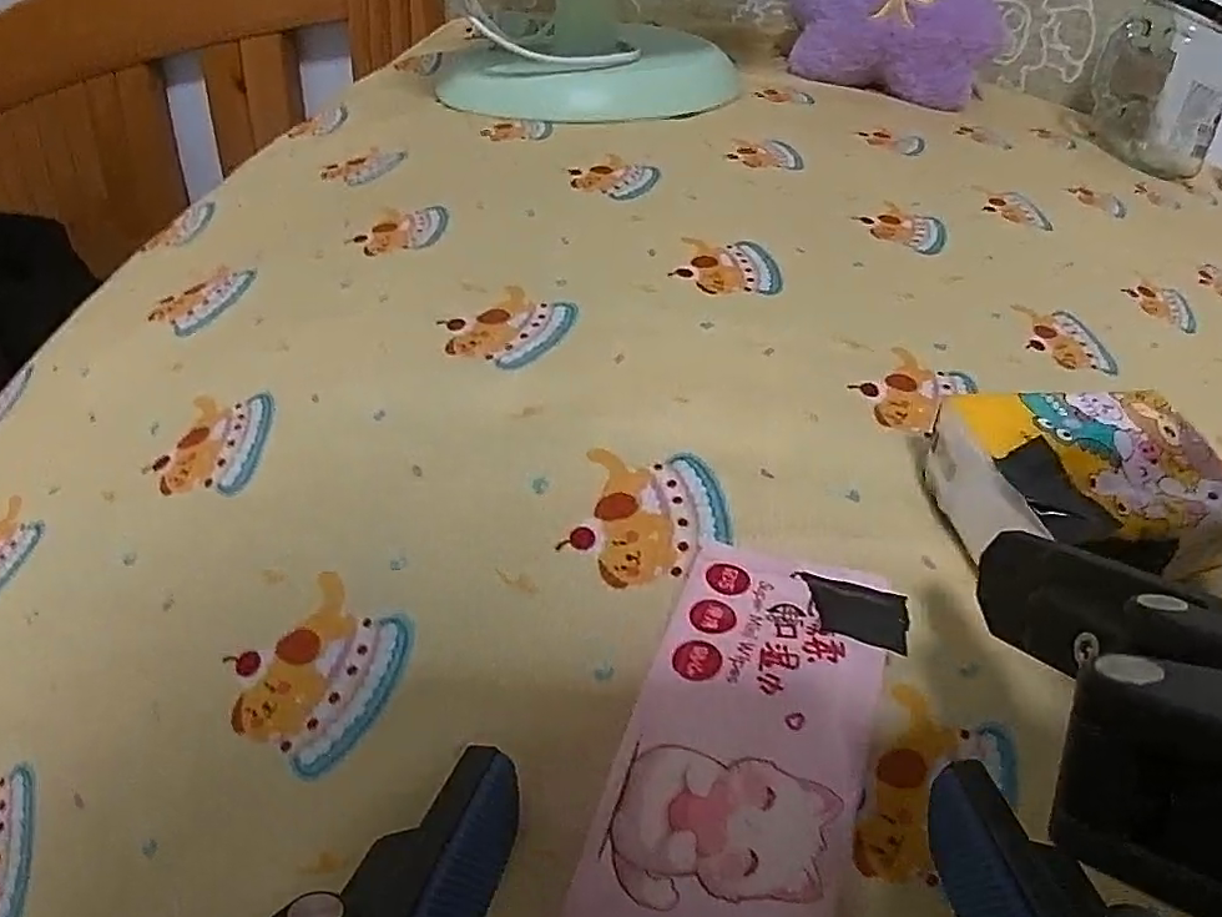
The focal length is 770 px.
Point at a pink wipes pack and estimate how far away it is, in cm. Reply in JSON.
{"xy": [698, 906], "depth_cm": 10.6}
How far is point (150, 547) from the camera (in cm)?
14.3
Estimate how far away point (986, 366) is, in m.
0.219
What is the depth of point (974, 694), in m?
0.145
